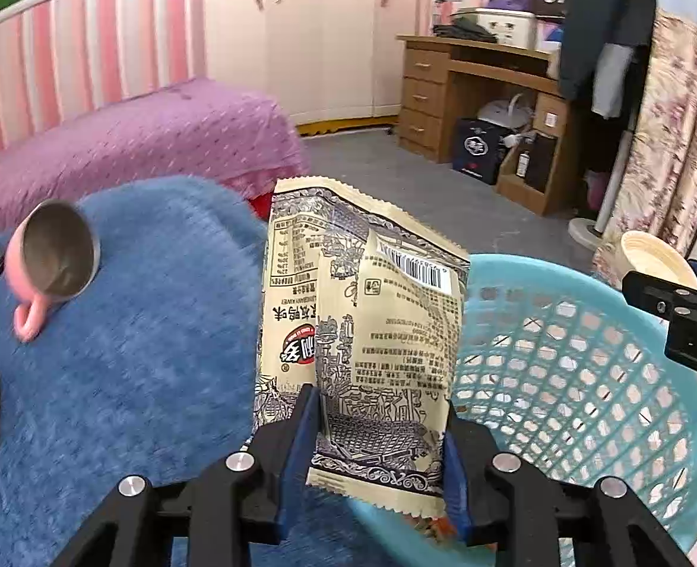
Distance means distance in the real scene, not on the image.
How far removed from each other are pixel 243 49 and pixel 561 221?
6.754 feet

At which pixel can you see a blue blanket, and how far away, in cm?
(133,342), 19.4 cm

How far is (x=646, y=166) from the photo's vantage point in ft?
2.476

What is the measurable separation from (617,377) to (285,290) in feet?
0.903

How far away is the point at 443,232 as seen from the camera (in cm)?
133.6

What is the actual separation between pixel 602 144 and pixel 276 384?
5.725ft

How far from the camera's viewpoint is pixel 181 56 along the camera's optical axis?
2.171 metres

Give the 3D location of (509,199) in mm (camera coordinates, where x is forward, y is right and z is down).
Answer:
(1627, 773, -416)

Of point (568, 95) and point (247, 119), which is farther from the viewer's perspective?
point (568, 95)

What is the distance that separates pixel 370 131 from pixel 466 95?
36.67 inches

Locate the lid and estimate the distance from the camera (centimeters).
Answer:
[658,265], 16.4 centimeters

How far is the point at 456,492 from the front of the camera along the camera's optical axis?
68mm

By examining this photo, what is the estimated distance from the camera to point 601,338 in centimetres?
24.6

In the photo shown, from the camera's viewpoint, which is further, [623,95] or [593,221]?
[593,221]

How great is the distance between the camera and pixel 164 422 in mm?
154

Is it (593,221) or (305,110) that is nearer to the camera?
(593,221)

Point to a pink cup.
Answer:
[54,265]

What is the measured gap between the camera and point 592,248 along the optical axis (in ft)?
4.137

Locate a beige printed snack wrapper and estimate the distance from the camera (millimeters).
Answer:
[365,330], 100 millimeters

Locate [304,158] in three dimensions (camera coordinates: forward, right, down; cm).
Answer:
(103.2, -13.2, -36.7)

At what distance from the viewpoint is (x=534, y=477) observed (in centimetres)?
6.3

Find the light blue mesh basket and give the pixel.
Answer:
(579, 366)
